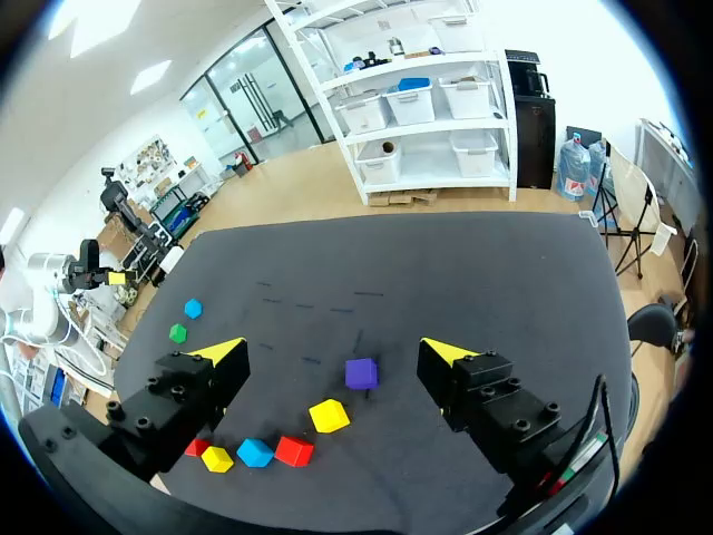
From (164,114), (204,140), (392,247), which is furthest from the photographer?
(204,140)

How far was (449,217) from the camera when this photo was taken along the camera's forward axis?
0.378m

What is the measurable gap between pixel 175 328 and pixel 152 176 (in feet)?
13.941

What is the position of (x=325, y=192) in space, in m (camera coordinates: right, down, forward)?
(-0.157, -0.668, 2.259)

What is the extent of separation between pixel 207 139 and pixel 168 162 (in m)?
0.920

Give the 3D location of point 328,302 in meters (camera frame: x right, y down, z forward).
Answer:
(-0.021, 0.066, 0.361)

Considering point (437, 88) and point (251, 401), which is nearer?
point (251, 401)

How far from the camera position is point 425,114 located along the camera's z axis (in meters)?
1.116

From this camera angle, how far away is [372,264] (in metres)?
0.378

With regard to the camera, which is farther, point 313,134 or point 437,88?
point 313,134

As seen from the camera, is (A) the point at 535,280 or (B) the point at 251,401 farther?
(B) the point at 251,401

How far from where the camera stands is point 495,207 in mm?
1266

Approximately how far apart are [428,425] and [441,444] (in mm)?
28

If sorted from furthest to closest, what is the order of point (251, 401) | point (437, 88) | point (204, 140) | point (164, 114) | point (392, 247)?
1. point (204, 140)
2. point (164, 114)
3. point (437, 88)
4. point (392, 247)
5. point (251, 401)

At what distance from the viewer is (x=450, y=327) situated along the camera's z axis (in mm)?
258

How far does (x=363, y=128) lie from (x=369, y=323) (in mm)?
1390

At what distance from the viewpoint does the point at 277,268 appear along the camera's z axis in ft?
1.549

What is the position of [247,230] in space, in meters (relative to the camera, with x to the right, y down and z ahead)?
(-0.279, -0.089, 0.658)

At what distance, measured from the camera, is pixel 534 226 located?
28.8 cm

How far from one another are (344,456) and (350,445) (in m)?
0.016

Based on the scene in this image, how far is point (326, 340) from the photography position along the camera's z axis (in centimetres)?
31.5

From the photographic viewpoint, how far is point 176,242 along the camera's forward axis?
3.099 m

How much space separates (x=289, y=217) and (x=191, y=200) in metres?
2.716
